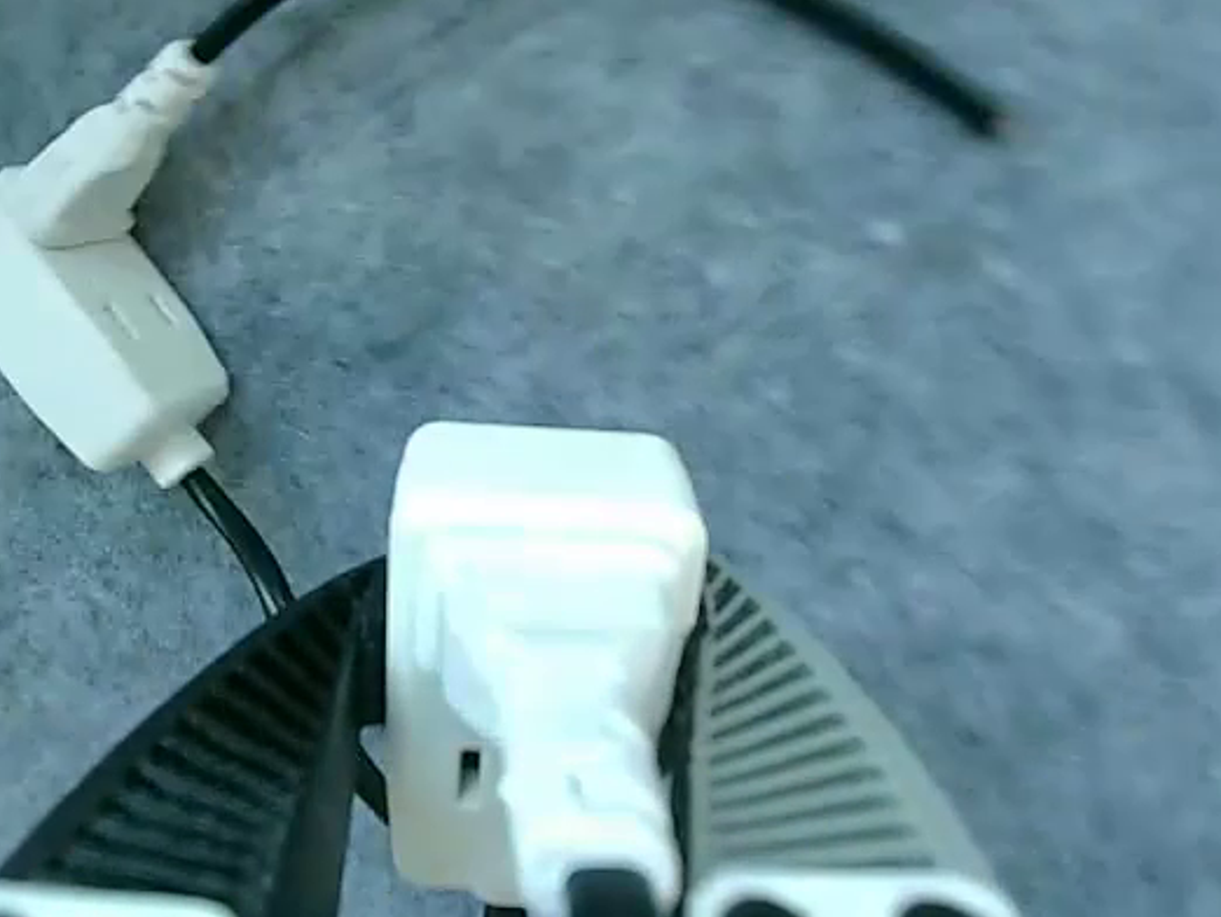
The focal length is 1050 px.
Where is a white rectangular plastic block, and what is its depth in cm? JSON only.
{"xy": [83, 326], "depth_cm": 17.3}
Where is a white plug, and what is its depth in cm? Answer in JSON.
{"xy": [546, 548], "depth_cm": 10.8}
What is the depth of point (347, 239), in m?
0.183
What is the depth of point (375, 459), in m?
0.195
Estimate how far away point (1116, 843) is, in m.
0.166
